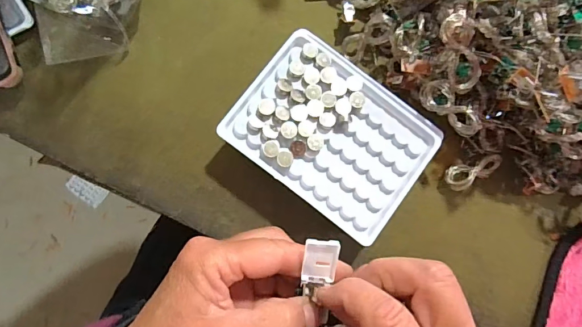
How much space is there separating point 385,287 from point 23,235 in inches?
41.34

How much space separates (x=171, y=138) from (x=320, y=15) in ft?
0.499

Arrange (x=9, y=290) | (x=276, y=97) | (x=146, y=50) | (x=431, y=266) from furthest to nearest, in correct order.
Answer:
1. (x=9, y=290)
2. (x=146, y=50)
3. (x=276, y=97)
4. (x=431, y=266)

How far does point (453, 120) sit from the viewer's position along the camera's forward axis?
0.278 m

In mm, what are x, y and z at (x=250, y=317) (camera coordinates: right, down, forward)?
(-21, 80, 208)

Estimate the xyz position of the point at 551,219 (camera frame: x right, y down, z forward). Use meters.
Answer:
(0.207, 0.045, 0.322)

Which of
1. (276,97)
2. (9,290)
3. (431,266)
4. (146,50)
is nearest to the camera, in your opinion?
(431,266)

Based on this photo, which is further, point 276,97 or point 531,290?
point 531,290

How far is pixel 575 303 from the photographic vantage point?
31.3 cm

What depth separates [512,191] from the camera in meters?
0.320

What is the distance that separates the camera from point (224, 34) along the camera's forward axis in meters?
0.312

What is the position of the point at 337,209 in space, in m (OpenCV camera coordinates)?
(0.032, 0.032, 0.280)

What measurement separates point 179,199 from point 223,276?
0.323ft

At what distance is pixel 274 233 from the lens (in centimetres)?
26.0

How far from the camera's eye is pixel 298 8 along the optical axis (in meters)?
0.322

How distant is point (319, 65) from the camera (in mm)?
282

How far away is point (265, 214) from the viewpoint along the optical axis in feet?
1.000

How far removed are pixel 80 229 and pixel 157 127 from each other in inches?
33.21

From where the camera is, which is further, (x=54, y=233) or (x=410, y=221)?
(x=54, y=233)

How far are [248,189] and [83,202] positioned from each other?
2.805 ft

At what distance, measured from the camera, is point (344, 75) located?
28.3cm

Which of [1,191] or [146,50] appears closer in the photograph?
[146,50]

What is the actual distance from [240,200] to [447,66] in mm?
174
